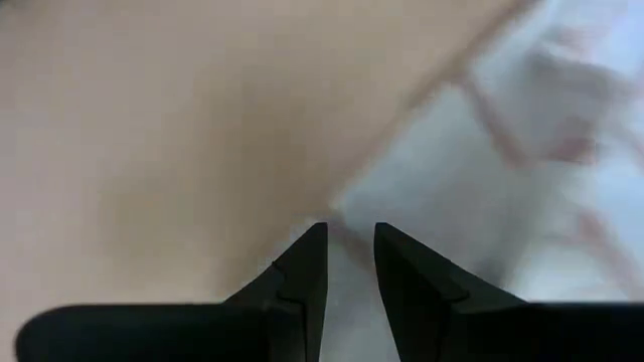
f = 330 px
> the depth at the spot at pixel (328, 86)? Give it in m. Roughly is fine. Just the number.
0.11
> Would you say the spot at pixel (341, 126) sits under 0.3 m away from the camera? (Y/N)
Y
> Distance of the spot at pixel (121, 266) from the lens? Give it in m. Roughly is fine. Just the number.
0.11
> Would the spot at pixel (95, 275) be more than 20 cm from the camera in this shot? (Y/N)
N
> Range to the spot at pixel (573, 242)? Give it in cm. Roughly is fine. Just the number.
13
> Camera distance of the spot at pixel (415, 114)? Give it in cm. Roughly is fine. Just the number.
12
